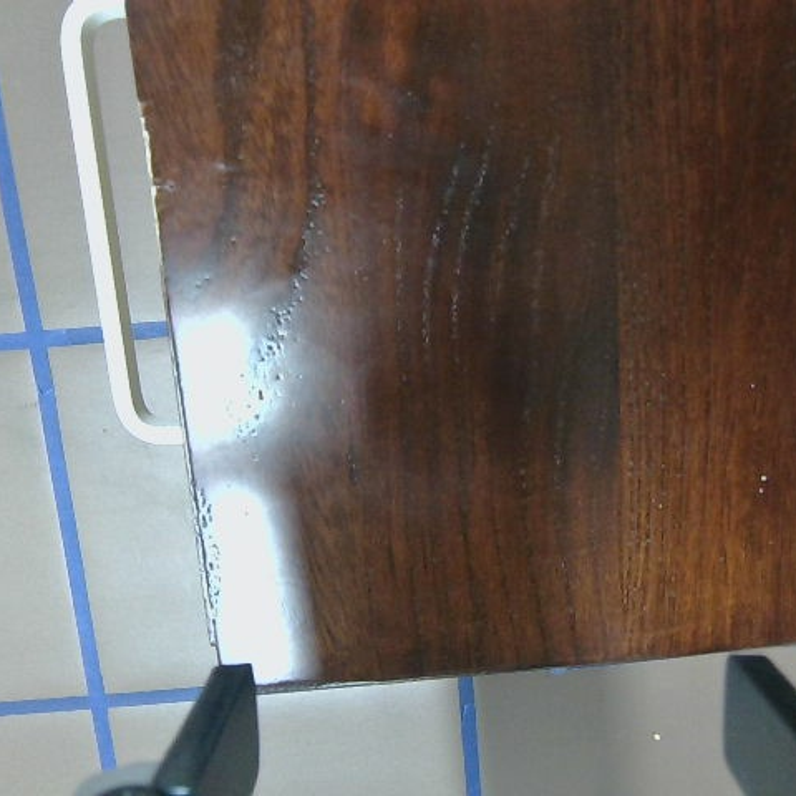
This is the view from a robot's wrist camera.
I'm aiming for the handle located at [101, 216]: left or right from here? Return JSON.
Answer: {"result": "left"}
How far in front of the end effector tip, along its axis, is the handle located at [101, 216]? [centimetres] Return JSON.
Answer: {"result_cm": 14.3}
